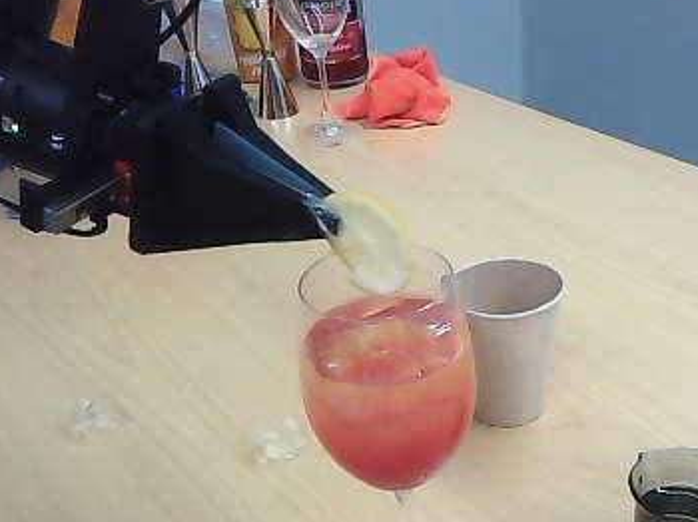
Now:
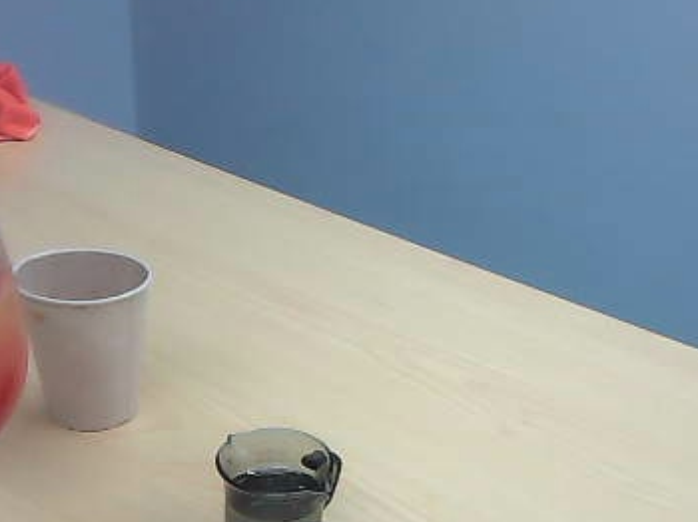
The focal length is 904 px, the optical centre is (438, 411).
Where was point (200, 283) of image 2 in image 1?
[600, 269]
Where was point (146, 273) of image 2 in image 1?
[561, 283]
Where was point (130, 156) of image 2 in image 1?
[531, 131]
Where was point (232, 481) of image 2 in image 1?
[642, 500]
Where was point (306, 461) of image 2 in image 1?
out of view
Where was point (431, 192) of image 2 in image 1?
out of view
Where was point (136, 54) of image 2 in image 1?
[527, 5]
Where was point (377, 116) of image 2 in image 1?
out of view
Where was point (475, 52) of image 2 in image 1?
out of view
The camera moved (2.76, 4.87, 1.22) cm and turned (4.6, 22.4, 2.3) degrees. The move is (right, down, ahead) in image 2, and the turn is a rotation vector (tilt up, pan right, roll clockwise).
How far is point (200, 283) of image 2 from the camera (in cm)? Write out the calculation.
Match in image 1: (600, 269)
Lens distortion: small
Without the rotation = (600, 269) rotated by (-4.6, -22.4, -2.3) degrees = (238, 343)
Shift in y = 343 - 283 = 60 px
Pixels from centre = 343 - 411 = -68 px
Depth = (focal length · move down - pixels from centre · move ahead) / shift = (904 · 4.87 - (-68) · 1.22) / 60 = (4402.48 - (-82.96)) / 60 = 4485.44 / 60 = 74.8 cm
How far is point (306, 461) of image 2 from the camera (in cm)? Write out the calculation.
Match in image 1: out of view, so can't triangulate
Depth ≈ 48.9 cm
